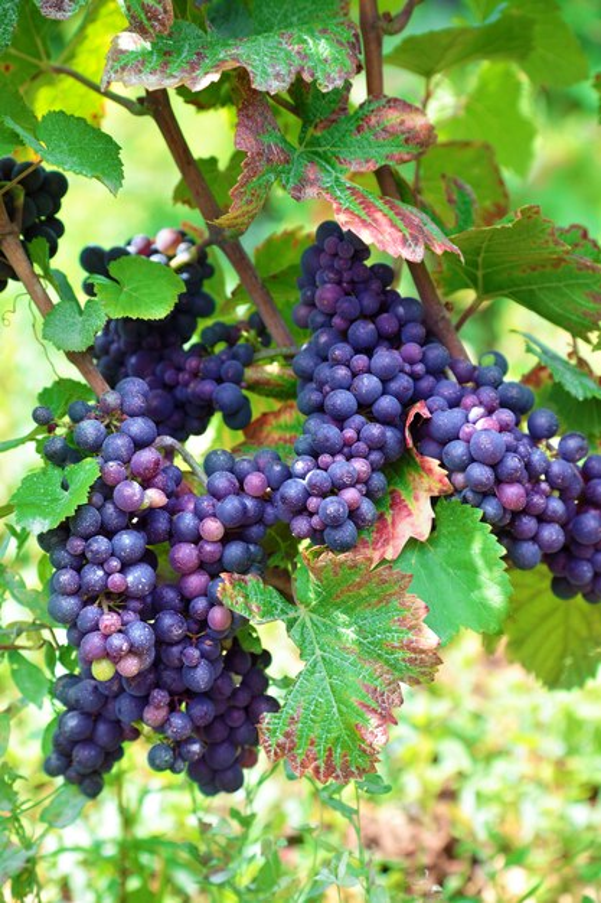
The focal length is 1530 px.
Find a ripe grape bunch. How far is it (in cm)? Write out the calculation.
Pixel: (149, 612)
Endpoints: (134, 378), (172, 771)
Size in the image = sqrt((172 - 134)**2 + (771 - 378)**2) = 395 px
Real size ~ 16.3 cm
Depth = focal length * real size / size in the image = 1530 * 16.3 / 395 = 63.1 cm
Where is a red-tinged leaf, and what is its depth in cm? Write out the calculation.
Pixel: (327, 176)
Endpoints: (238, 139), (454, 245)
Size in the image = sqrt((454 - 238)**2 + (245 - 139)**2) = 241 px
Real size ~ 10.1 cm
Depth = focal length * real size / size in the image = 1530 * 10.1 / 241 = 64.1 cm
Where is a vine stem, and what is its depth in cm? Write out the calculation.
Pixel: (215, 212)
Endpoints: (149, 91), (284, 342)
Size in the image = sqrt((284 - 149)**2 + (342 - 91)**2) = 285 px
Real size ~ 13.6 cm
Depth = focal length * real size / size in the image = 1530 * 13.6 / 285 = 73.0 cm
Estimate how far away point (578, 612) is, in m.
0.833
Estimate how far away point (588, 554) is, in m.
0.694
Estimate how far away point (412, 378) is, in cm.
67.5
